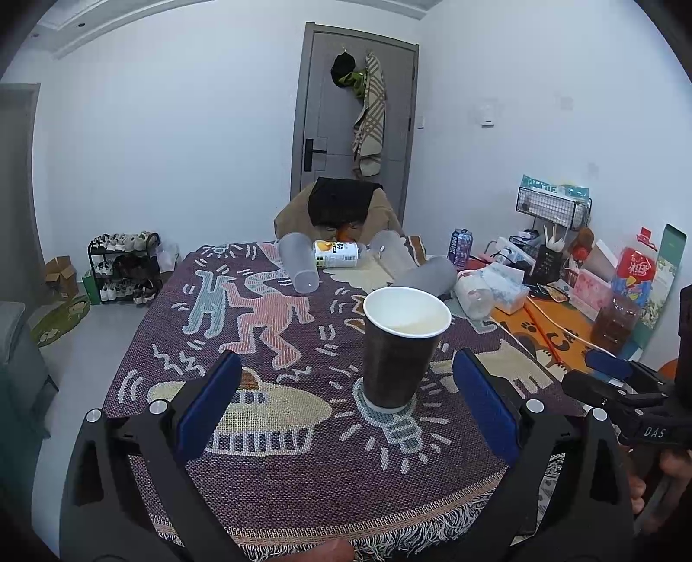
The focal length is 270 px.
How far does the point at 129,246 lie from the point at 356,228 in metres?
1.57

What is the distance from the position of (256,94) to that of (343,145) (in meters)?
0.73

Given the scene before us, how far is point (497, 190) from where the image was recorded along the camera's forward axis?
3.597ft

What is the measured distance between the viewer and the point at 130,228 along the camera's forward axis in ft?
4.97

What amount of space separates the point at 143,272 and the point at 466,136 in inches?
90.01

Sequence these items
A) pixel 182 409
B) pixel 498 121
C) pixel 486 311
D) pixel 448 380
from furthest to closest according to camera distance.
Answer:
1. pixel 498 121
2. pixel 486 311
3. pixel 448 380
4. pixel 182 409

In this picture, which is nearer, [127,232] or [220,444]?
[220,444]

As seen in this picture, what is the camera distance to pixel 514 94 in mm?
837

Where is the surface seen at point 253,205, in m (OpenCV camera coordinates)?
(-0.653, -0.510, 1.758)

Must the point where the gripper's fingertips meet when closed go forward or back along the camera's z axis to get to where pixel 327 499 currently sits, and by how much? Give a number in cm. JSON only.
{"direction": "forward", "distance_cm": 5.3}

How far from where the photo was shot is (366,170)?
1727 mm

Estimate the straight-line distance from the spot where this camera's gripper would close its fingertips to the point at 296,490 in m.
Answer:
0.18

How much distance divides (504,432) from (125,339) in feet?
6.21

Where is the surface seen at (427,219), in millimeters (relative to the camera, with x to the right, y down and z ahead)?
(563, -399, 1748)

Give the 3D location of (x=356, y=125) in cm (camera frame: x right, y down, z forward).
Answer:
(7.6, -106.8, 164.8)

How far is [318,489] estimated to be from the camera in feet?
0.63

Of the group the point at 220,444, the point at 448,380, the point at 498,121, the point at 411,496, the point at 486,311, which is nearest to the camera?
the point at 411,496

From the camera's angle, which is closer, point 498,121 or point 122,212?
point 498,121

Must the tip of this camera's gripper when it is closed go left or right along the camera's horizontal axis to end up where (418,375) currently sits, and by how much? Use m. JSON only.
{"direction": "right", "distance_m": 0.075}

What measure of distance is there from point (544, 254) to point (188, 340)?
954 millimetres

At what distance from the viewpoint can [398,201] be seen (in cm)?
202.3

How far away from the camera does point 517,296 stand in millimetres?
504

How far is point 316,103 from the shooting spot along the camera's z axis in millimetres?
1549

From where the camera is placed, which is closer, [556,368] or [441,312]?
[441,312]

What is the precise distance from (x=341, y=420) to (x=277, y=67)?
1.99 meters

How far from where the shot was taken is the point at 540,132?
769mm

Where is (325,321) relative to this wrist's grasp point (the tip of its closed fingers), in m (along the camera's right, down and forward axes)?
(-0.034, 0.041, 0.321)
